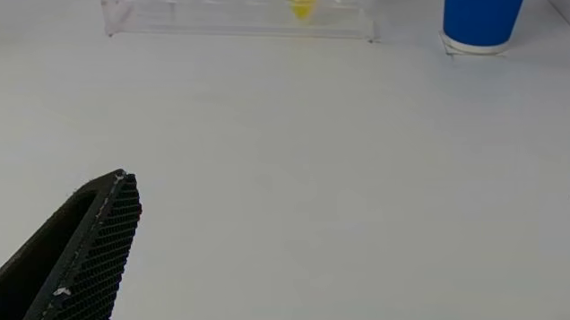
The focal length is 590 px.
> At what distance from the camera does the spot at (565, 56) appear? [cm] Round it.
50 cm
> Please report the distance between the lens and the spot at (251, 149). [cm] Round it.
38 cm
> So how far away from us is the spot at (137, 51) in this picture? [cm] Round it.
50 cm
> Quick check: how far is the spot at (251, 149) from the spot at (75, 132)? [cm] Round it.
12 cm
